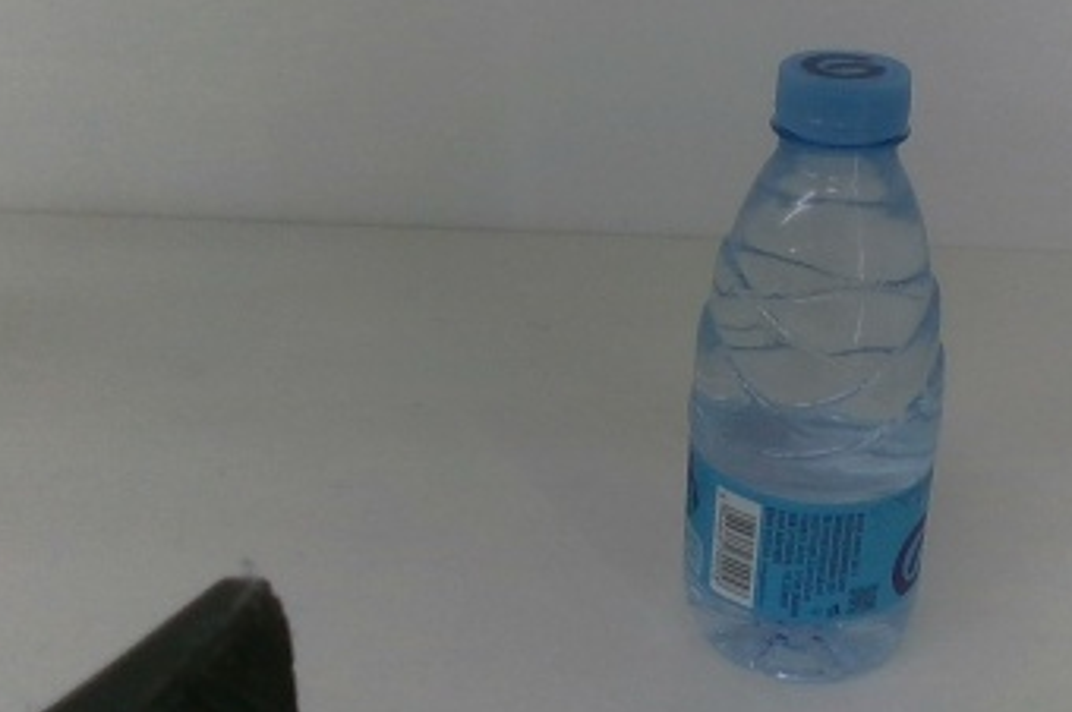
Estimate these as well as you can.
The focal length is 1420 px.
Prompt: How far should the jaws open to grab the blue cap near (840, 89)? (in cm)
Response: About 3.0 cm

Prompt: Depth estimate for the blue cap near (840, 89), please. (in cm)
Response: About 32.6 cm

